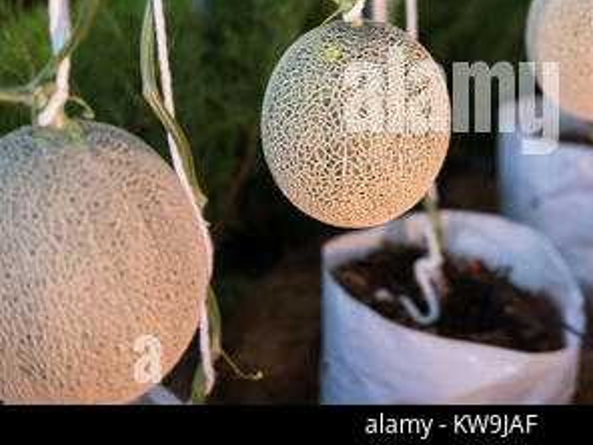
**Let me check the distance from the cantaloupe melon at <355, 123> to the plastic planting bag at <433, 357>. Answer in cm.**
36.8

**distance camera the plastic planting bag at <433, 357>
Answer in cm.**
131.4

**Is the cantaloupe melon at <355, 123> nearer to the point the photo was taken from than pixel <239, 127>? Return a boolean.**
True

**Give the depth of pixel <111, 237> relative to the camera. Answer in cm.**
95.3

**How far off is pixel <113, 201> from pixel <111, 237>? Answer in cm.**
2.4

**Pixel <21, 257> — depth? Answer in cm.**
93.9

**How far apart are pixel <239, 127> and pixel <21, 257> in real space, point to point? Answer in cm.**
64.2

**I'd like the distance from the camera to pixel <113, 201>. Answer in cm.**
95.9

